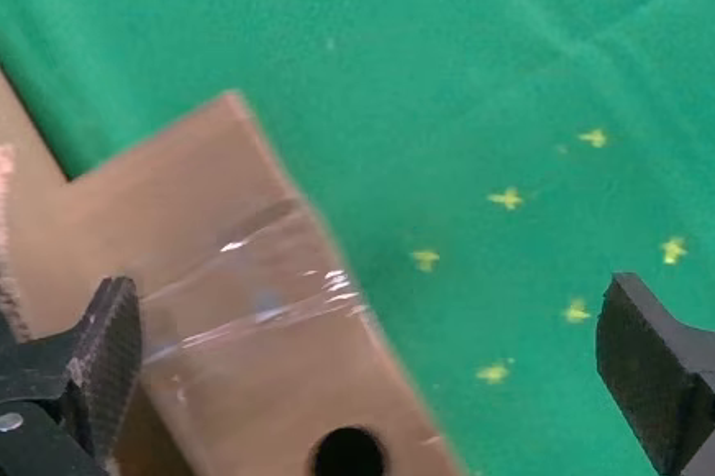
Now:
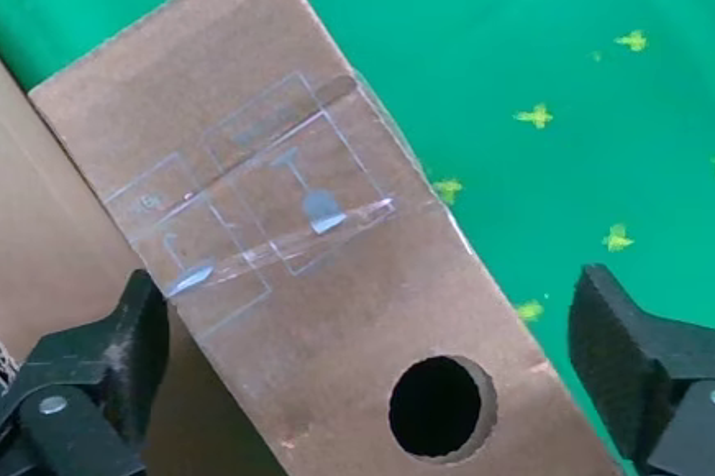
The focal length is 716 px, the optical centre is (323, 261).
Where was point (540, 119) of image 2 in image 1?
[510, 201]
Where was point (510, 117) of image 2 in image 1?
[484, 197]
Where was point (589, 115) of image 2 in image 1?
[554, 200]
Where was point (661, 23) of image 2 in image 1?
[619, 124]
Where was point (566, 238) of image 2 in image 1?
[530, 309]
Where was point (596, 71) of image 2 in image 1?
[560, 162]
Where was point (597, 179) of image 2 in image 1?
[560, 257]
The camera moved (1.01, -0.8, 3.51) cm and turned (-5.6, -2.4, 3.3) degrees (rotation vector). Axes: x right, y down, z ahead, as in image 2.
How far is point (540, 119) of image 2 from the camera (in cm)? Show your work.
Match in image 1: (510, 201)
Lens distortion: small
Corrected for the turn = (510, 201) rotated by (5.6, 2.4, -3.3) degrees = (539, 117)
Disparity in y = 117 - 119 = -2 px, too small to triangulate
Depth ≈ 37.3 cm
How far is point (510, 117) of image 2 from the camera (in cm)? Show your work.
Match in image 1: (484, 197)
Lens distortion: small
Corrected for the turn = (484, 197) rotated by (5.6, 2.4, -3.3) degrees = (512, 114)
Disparity in y = 114 - 117 = -3 px, too small to triangulate
Depth ≈ 37.2 cm
